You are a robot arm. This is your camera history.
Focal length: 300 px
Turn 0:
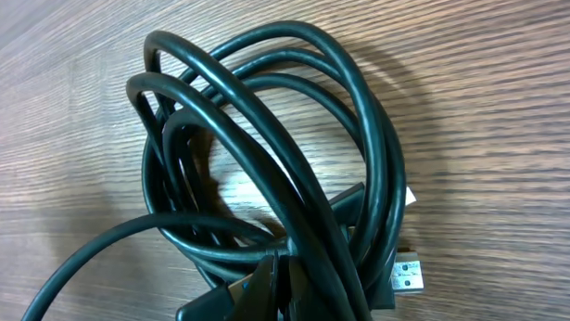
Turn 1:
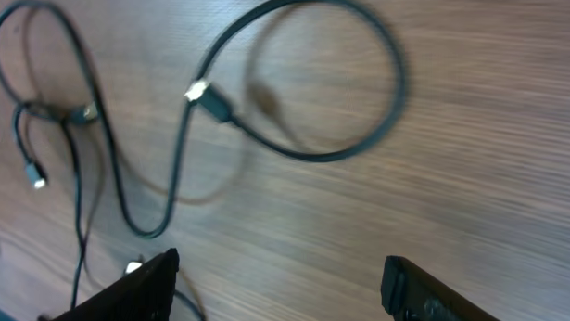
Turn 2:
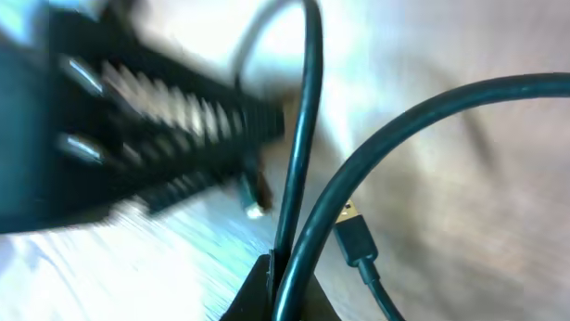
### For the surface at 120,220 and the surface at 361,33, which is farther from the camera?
the surface at 120,220

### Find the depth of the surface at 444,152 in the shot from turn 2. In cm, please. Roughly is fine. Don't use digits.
fifteen centimetres

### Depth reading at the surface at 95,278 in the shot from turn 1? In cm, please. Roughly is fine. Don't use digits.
thirty-six centimetres

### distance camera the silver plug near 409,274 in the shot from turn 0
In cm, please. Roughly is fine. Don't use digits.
ten centimetres

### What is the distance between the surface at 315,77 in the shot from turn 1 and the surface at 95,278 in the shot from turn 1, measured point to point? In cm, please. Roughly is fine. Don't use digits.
thirty-six centimetres

